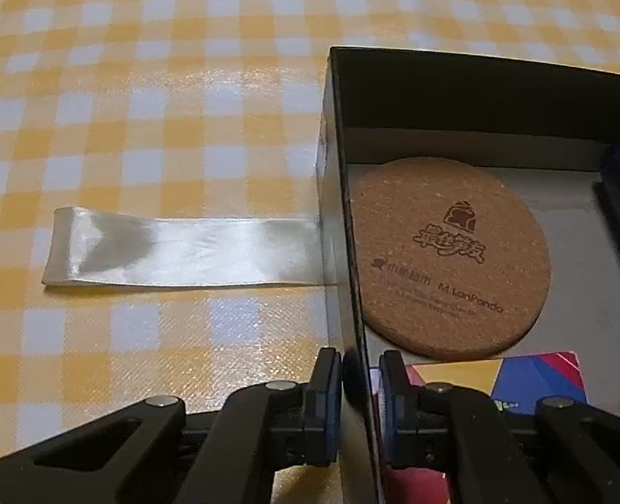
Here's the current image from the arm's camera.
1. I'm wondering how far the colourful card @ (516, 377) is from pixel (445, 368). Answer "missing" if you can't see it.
2.8 centimeters.
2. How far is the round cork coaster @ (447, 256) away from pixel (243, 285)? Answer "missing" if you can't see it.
8.5 centimeters.
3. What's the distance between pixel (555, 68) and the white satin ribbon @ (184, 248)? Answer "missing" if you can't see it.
17.4 centimeters.
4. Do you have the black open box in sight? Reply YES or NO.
YES.
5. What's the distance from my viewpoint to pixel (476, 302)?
21.2 centimeters.
